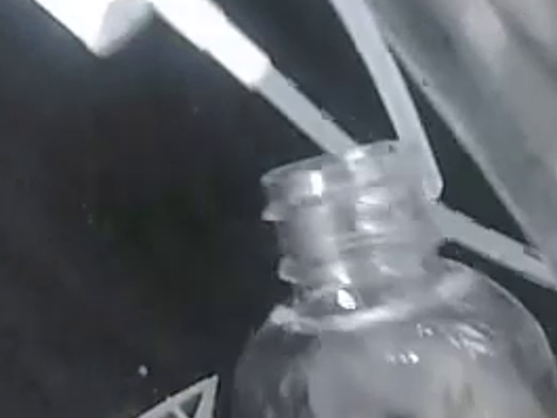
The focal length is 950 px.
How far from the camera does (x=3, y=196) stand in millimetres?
142

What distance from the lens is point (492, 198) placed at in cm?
13.5

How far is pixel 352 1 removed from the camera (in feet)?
0.435

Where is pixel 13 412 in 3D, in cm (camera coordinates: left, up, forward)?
(4.0, -3.1, 14.5)

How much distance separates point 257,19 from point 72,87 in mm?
29

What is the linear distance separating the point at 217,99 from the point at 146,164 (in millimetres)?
14

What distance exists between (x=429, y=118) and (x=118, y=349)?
57 millimetres

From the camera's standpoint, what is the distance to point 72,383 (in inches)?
5.67

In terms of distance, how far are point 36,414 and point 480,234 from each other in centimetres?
7.1

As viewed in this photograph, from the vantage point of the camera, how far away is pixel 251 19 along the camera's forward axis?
0.441ft

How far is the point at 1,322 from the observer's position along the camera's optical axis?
0.472 ft

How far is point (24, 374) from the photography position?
145 millimetres

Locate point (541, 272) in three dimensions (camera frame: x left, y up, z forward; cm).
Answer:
(-3.8, -0.9, 13.6)

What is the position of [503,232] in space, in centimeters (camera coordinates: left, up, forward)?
(-3.2, -0.3, 13.5)

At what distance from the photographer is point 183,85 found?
138mm

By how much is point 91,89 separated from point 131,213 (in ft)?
0.061

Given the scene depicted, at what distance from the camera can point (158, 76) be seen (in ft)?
0.455
